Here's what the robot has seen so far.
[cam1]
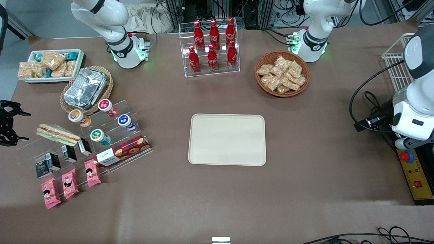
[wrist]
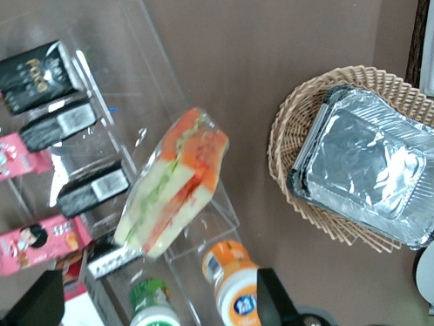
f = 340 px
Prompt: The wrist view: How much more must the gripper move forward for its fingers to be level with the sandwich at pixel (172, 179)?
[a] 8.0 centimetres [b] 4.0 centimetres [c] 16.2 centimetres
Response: a

